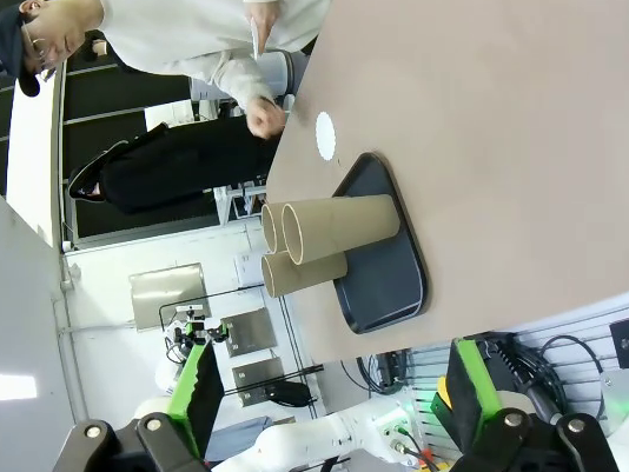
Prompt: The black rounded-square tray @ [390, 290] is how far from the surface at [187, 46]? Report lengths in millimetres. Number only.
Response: 678

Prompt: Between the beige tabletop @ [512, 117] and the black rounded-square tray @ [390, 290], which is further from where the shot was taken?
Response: black rounded-square tray

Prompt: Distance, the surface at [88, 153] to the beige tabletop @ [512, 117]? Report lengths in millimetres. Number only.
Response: 4923

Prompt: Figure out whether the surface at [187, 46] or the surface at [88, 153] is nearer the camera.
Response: surface at [187, 46]

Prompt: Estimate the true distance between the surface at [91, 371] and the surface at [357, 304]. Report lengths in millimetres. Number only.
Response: 3819

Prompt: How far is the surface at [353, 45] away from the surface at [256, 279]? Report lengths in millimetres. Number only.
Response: 3847

